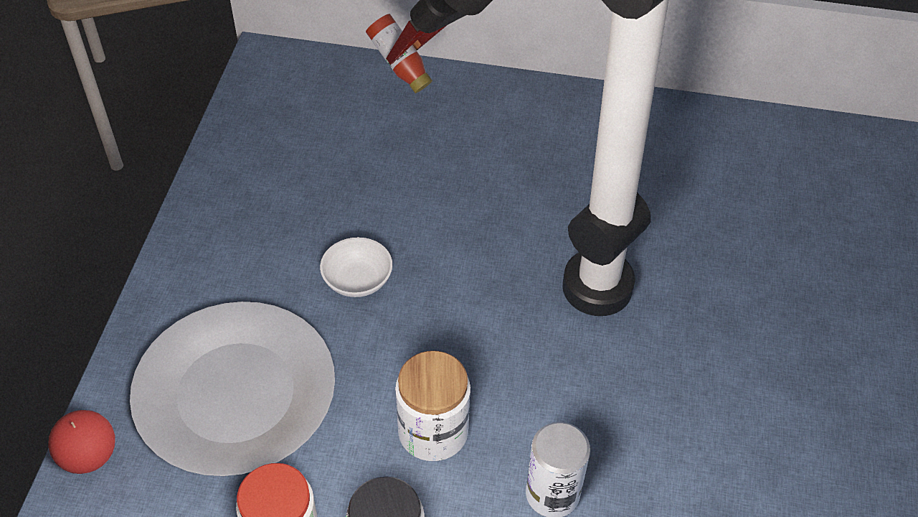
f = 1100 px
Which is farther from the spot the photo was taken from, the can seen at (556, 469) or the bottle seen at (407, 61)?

bottle

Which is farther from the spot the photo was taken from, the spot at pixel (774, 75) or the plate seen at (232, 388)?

spot at pixel (774, 75)

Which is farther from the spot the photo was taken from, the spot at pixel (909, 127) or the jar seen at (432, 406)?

spot at pixel (909, 127)

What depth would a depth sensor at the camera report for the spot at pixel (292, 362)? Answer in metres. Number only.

1.44

